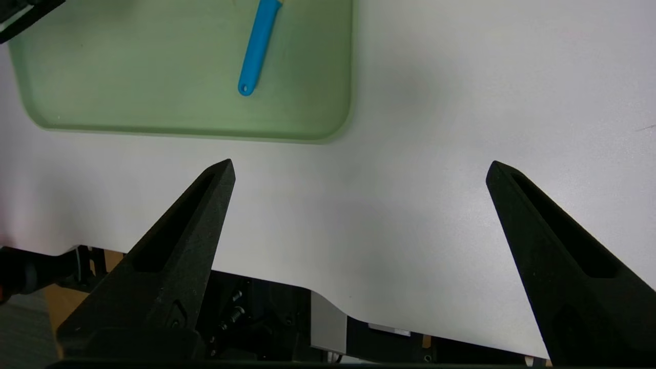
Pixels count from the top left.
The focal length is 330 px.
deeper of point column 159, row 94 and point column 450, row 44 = point column 159, row 94
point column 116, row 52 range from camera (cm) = 32.6
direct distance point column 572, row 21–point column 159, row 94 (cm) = 34.1
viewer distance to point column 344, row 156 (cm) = 28.0
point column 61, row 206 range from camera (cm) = 40.4
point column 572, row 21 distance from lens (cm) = 21.4
